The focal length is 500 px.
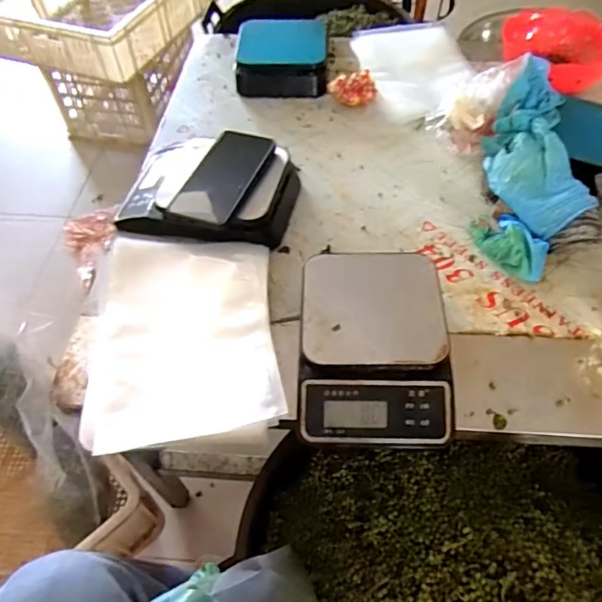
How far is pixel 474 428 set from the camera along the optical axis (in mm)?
479

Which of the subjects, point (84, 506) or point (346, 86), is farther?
point (346, 86)

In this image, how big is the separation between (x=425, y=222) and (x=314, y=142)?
0.23 metres

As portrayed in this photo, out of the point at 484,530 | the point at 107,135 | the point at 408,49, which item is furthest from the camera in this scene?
the point at 107,135

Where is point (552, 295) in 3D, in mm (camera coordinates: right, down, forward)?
(296, -5, 575)

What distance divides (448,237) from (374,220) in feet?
0.33

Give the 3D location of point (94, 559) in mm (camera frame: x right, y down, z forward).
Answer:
(-172, 216, 405)

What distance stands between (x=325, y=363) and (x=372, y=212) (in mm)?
274

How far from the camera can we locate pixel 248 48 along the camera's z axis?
84.8cm

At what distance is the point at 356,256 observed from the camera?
1.820ft

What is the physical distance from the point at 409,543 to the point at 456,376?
6.94 inches

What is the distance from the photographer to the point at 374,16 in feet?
3.80

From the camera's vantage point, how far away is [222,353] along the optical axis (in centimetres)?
51.5

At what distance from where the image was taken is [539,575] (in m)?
0.42

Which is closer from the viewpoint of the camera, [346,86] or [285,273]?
[285,273]

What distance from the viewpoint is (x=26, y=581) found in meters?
0.37

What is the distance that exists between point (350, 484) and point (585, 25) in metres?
0.84

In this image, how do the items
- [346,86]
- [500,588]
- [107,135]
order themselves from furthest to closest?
[107,135]
[346,86]
[500,588]

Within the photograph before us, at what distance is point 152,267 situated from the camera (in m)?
0.60

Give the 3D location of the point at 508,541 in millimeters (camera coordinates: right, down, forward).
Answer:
(201, 233, 456)

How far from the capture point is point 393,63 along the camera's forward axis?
875mm

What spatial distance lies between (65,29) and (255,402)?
1165 millimetres

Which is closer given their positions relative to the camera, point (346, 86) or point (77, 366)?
point (77, 366)
